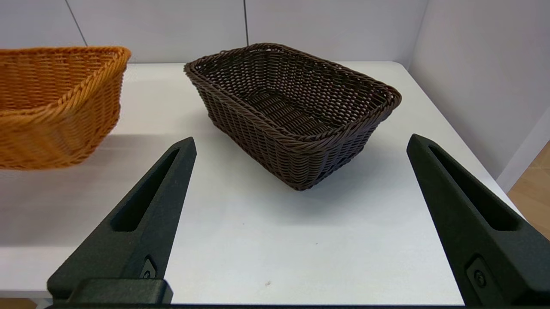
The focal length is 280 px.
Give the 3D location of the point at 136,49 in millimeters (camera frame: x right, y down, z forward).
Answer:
(-336, -258, 664)

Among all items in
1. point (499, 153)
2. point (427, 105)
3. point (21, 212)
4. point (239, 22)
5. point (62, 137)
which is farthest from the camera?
point (239, 22)

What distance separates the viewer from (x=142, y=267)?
0.243 ft

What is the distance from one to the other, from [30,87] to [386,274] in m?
0.509

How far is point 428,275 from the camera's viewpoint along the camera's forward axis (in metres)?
0.262

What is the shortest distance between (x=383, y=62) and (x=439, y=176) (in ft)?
2.083

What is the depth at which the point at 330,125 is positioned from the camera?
0.446m

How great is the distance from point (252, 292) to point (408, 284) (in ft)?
0.477

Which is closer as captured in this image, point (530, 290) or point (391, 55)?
point (530, 290)

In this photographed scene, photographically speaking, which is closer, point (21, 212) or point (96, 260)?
point (96, 260)

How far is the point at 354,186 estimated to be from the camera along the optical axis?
352 millimetres

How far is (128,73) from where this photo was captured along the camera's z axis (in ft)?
2.119

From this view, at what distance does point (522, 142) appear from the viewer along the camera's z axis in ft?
1.139

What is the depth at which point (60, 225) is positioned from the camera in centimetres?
32.0

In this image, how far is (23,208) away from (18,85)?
6.83 inches

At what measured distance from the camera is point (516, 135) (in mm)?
356

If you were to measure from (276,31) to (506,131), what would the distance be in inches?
18.59

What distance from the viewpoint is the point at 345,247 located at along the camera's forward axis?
28.7 centimetres

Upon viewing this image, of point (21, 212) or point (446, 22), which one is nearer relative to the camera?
point (21, 212)

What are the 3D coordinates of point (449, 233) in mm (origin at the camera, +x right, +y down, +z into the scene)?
(58, 26, 92)

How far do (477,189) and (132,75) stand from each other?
70.4 cm

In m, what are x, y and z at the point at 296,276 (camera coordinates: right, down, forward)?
(0.020, 0.115, 0.266)

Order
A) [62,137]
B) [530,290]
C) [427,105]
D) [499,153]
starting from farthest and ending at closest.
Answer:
[427,105] → [499,153] → [62,137] → [530,290]
